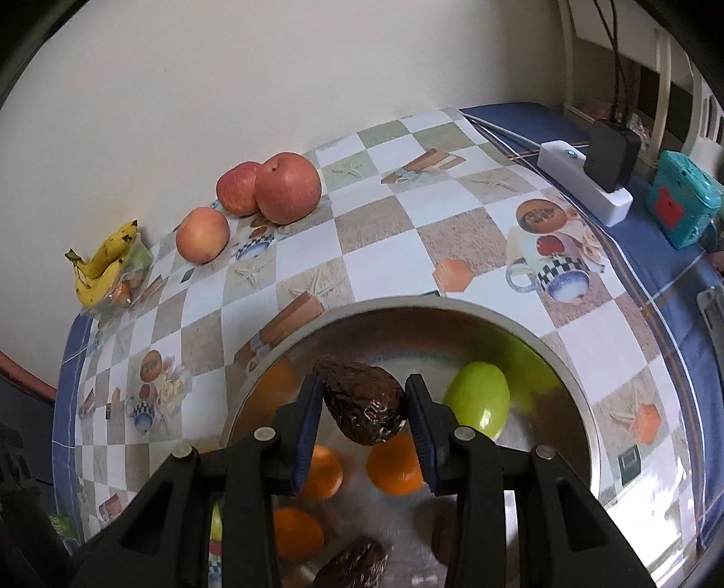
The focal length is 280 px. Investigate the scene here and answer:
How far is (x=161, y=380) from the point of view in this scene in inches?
9.43

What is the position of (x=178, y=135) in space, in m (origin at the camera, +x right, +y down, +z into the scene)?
(-0.268, -0.258, 0.280)

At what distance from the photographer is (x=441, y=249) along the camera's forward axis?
0.206 metres

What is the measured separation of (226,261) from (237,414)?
19.3 centimetres

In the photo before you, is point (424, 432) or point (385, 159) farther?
point (385, 159)

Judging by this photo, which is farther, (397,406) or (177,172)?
(177,172)

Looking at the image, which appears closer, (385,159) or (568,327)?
(568,327)

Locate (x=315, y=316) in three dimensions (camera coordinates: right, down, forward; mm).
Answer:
(-35, 4, 212)

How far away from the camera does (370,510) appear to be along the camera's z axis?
140mm

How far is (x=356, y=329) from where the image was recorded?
0.581 feet

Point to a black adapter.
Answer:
(607, 154)

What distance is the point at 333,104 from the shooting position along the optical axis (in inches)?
12.24

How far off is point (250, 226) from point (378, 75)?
0.914ft

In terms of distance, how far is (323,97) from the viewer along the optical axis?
11.84 inches

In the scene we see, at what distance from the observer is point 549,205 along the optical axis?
19.0 cm

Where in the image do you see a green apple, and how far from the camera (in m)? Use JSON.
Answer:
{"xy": [478, 400], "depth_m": 0.124}

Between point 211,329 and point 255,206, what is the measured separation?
16.5 centimetres

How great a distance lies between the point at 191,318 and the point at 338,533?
0.250m

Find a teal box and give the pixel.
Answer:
(681, 206)

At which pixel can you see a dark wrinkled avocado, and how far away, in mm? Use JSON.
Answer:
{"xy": [364, 405], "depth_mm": 107}

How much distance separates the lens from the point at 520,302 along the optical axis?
0.173 meters
